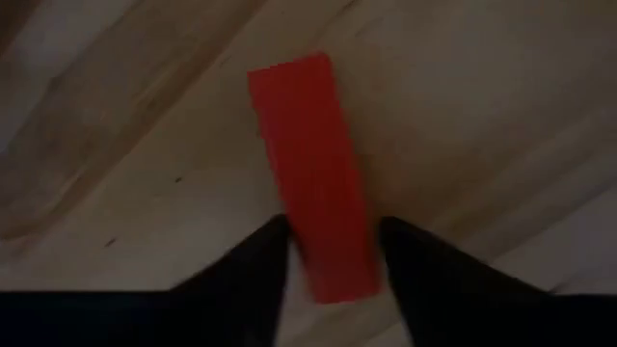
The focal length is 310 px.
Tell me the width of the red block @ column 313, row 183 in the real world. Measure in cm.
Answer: 2.2 centimeters
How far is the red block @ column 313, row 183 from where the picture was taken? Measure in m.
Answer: 0.081 meters
